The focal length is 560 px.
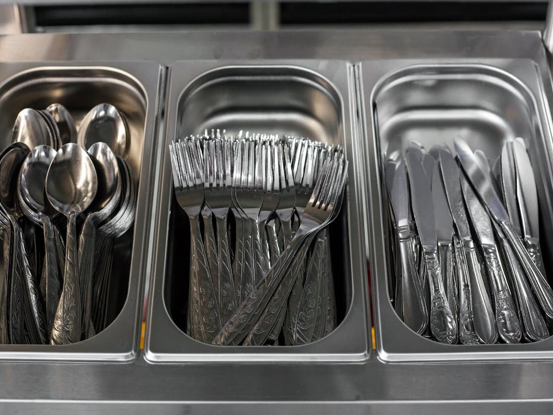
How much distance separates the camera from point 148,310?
62cm

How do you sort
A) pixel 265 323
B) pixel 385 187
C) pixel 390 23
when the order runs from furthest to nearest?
1. pixel 390 23
2. pixel 385 187
3. pixel 265 323

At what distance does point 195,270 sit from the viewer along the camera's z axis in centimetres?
67

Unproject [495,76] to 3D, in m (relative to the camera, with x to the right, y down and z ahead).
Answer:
(0.32, -0.19, 0.83)

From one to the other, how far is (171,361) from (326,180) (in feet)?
0.94

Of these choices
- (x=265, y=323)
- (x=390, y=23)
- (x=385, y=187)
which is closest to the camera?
(x=265, y=323)

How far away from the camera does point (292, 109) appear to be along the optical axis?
88 centimetres

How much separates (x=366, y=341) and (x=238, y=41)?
496mm

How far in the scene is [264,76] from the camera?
84 centimetres

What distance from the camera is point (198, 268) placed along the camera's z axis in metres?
0.67

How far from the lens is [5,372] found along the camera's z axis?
1.91ft

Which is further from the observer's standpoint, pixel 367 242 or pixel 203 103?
pixel 203 103

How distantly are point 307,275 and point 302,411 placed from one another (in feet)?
0.53

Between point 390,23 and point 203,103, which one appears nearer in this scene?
point 203,103

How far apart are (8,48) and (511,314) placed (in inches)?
31.2

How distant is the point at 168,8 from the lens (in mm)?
1108

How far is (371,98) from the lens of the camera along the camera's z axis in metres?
0.79

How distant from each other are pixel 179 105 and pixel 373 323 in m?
0.40

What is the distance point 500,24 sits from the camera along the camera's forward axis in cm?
117

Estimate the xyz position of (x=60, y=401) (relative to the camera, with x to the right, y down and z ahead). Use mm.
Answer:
(-220, 197, 566)

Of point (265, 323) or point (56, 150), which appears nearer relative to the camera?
point (265, 323)

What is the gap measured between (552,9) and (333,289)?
517mm

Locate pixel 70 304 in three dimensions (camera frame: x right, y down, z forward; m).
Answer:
(-0.23, 0.11, 0.63)
